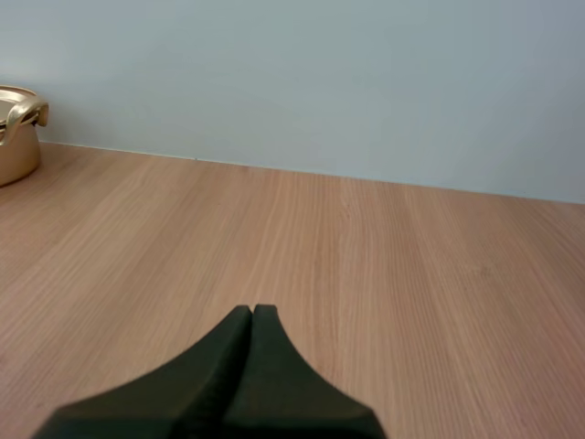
- Tell me the distance from the viewpoint to the spot at pixel (123, 229).
- ~35.5 cm
- Tell me the distance from the viewpoint to the spot at pixel (154, 356).
- ~24.3 cm
- Tell me the distance from the viewpoint to the spot at pixel (370, 328).
- ~27.7 cm
- Tell me the distance from the viewpoint to the spot at pixel (557, 285).
- ~33.5 cm
- Tell me the distance from the viewpoint to the spot at pixel (450, 345).
- ~27.0 cm
- Tell me the distance from the viewpoint to the spot at pixel (44, 211).
- ~36.8 cm
- If I'm looking through this camera, how far away is the spot at pixel (526, 180)?
- ~46.1 cm
